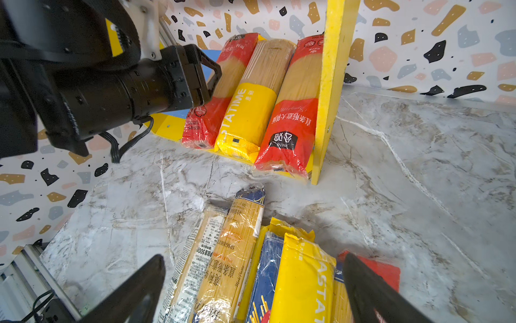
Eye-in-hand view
Is the yellow pack near [303, 295] positioned less than 0.3 meters from the arm's fingertips? Yes or no?
Yes
What side-to-side motion aligns the claw with the red pack near [205, 117]?
0.075 meters left
How far does the TCP still need to travel forward to reach the level of the red pack near [205, 117]?
Approx. 0.226 meters
